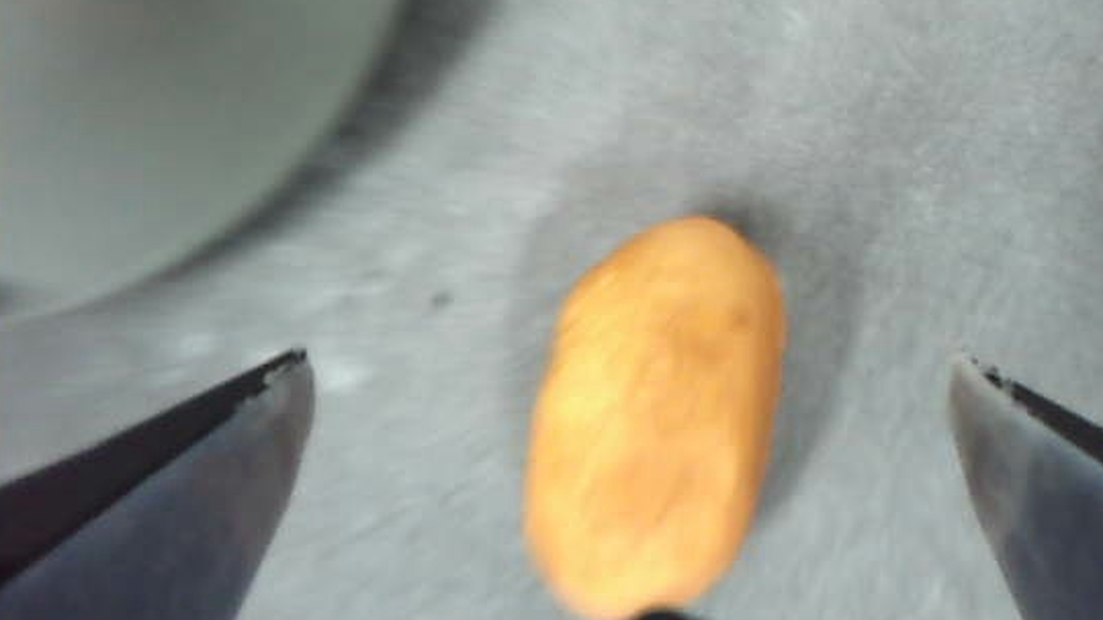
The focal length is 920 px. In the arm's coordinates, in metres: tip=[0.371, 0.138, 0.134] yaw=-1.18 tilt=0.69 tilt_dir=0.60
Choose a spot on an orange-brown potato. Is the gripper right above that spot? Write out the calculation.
Orange-brown potato: at (649, 436)
Going straight down, the gripper lands at: (697, 409)
Offset right in the image ≈ -0.010 m
Offset up in the image ≈ -0.006 m
Image right, in the arm's axes = (cos(yaw), sin(yaw)) = (cos(-1.18), sin(-1.18)) = (0.381, -0.925)
Image up, in the arm's axes = (-sin(yaw), cos(yaw)) = (0.925, 0.381)
Move = offset right × image right + offset up × image up = -0.010 × (0.381, -0.925) + (-0.006) × (0.925, 0.381) = (-0.009, 0.007) m
New position = tip + move = (0.371, 0.138) + (-0.009, 0.007) = (0.362, 0.145) m
Length of the move = √((-0.009)² + 0.007²) = 0.011 m
Lined up (within 0.02 m)? 0.011 < 0.02, so yes
